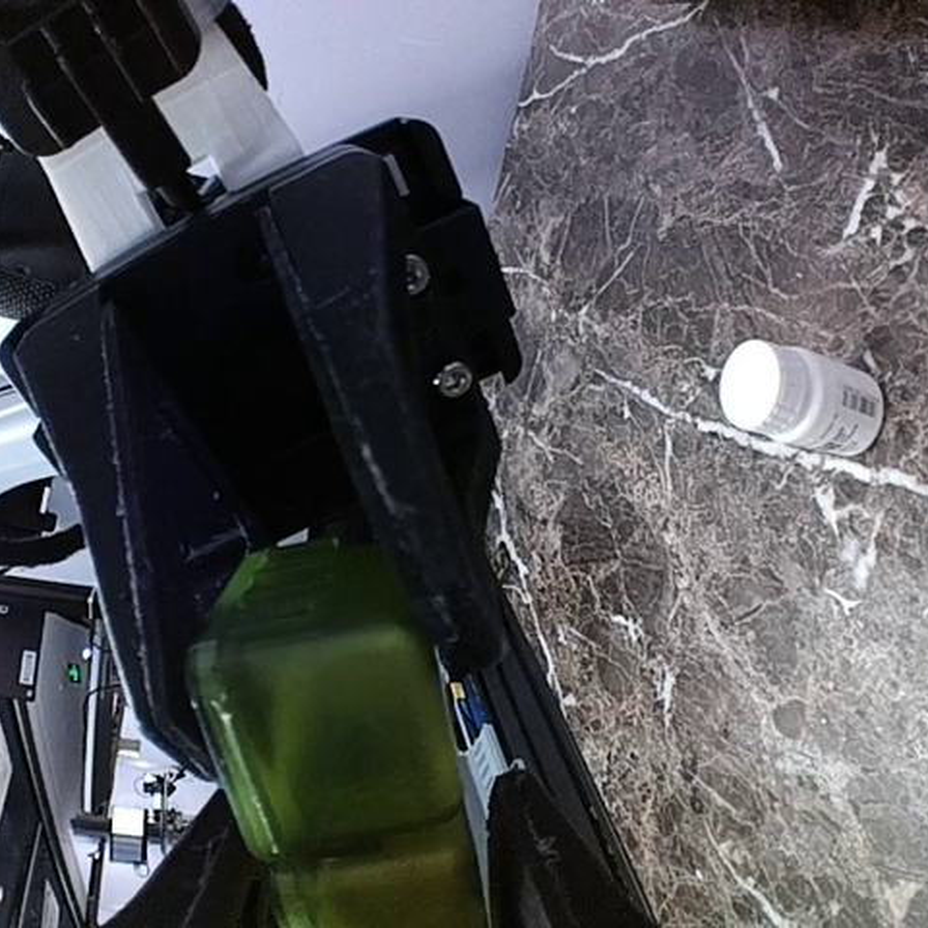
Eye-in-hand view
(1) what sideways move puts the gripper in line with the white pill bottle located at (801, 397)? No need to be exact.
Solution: 13cm to the right
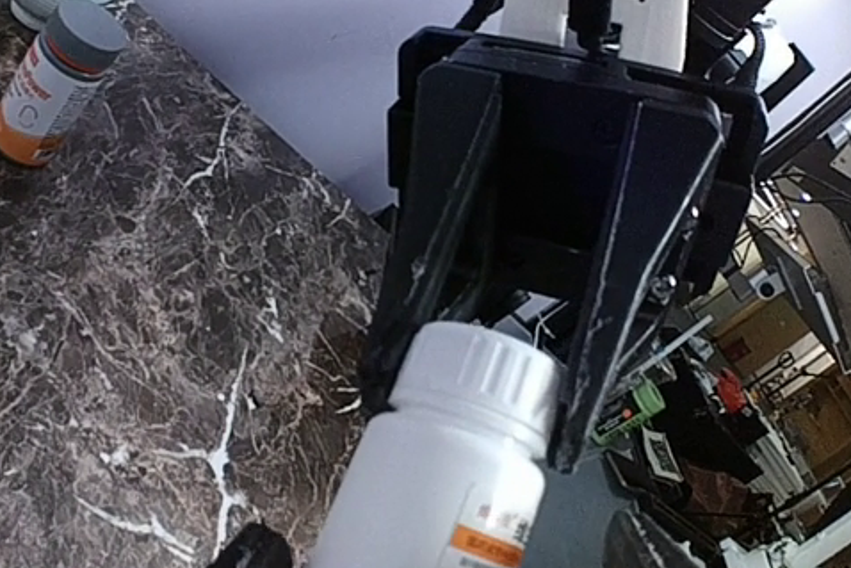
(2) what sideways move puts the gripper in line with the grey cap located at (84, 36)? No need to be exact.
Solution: 21cm to the left
